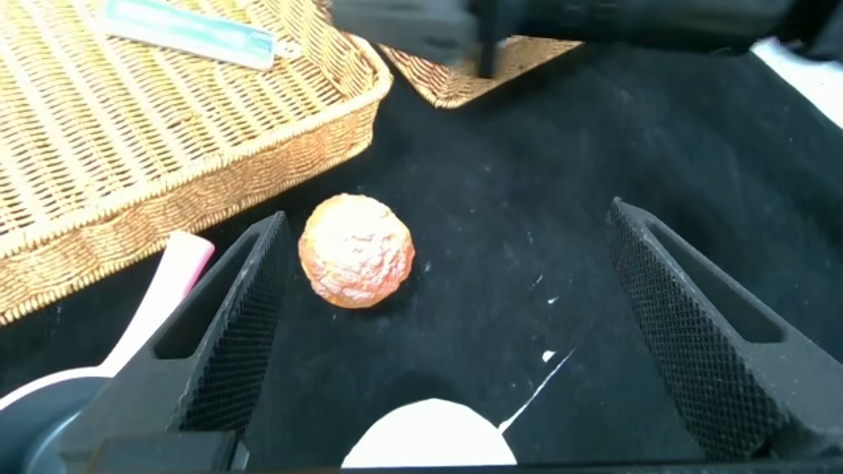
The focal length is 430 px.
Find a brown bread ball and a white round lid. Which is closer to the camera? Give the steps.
Brown bread ball: pixel (356, 250), depth ~ 25.4 cm
White round lid: pixel (430, 441), depth ~ 23.0 cm
Compare the depths: 23.0 < 25.4
Answer: white round lid
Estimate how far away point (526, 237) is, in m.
0.358
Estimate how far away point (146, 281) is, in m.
0.263
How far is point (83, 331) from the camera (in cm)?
24.2
